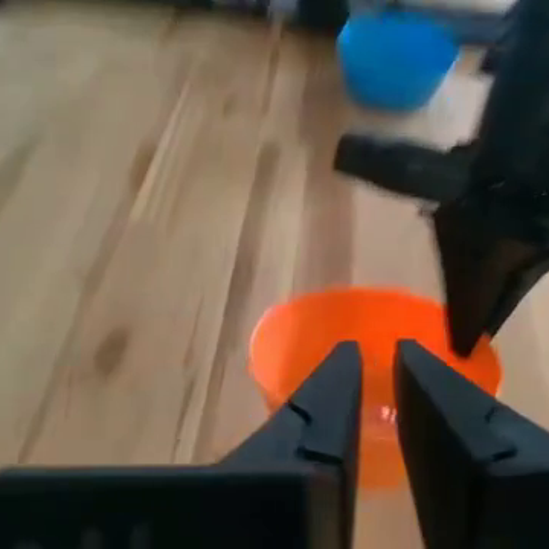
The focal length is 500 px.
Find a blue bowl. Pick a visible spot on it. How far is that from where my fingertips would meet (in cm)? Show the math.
Where the fingertips would meet: at (382, 362), depth ≈ 10.9 cm
Blue bowl: at (397, 51), depth ≈ 54.1 cm
Ahead = object depth − fingertip depth = 54.1 − 10.9 = 43.2 cm
Right of the fingertips ≈ 5.9 cm
Down from the fingertips ≈ -26.6 cm
Distance = √(ahead² + right² + down²) = √(43.2² + 5.9² + (-26.6)²) = 51.1 cm
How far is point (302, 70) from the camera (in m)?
0.54
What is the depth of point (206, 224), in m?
0.39
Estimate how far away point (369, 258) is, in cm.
38.4
